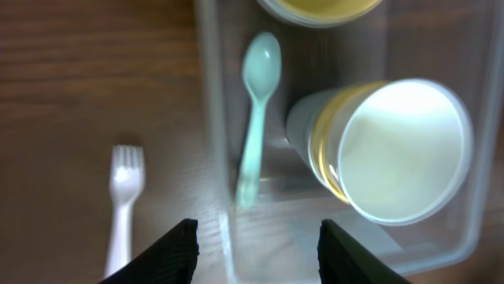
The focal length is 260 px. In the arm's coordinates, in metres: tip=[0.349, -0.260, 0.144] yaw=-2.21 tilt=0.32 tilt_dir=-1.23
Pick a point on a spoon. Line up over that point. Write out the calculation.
Spoon: at (261, 71)
Spot straight below the gripper: (223, 147)
Offset right in the picture: about 0.034 m
Offset up in the picture: about 0.070 m
Picture right, in the arm's axes = (cos(yaw), sin(yaw)) = (cos(-2.21), sin(-2.21)) = (-0.597, -0.803)
Picture up, in the arm's axes = (-sin(yaw), cos(yaw)) = (0.803, -0.597)
Move = offset right * picture right + offset up * picture up = 0.034 * (-0.597, -0.803) + 0.070 * (0.803, -0.597) = (0.036, -0.069) m
New position = tip + move = (0.349, -0.260) + (0.036, -0.069) = (0.385, -0.329) m
Length of the move = sqrt(0.036^2 + (-0.069)^2) = 0.078 m
Lined up before moving (within 0.02 m)? 0.078 >= 0.02, so no
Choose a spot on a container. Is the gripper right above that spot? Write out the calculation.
Container: at (433, 39)
Spot straight below the gripper: (223, 147)
Offset right in the picture: about 0.211 m
Offset up in the picture: about 0.107 m
Picture right, in the arm's axes = (cos(yaw), sin(yaw)) = (cos(-2.21), sin(-2.21)) = (-0.597, -0.803)
Picture up, in the arm's axes = (-sin(yaw), cos(yaw)) = (0.803, -0.597)
Move = offset right * picture right + offset up * picture up = 0.211 * (-0.597, -0.803) + 0.107 * (0.803, -0.597) = (-0.040, -0.233) m
New position = tip + move = (0.349, -0.260) + (-0.040, -0.233) = (0.309, -0.493) m
Length of the move = sqrt((-0.040)^2 + (-0.233)^2) = 0.236 m
Lined up (within 0.02 m)? 0.236 >= 0.02, so no
